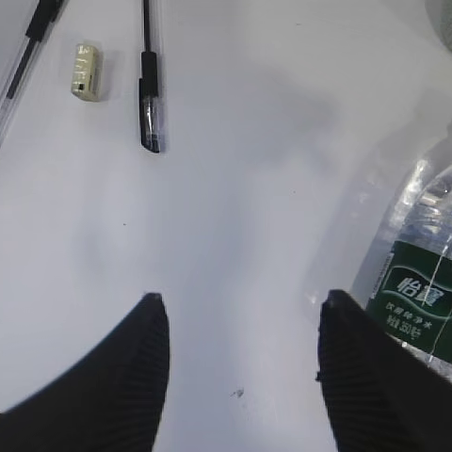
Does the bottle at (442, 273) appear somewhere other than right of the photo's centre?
no

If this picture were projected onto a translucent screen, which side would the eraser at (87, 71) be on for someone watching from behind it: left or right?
right

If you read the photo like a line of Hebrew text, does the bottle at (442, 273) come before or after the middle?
before

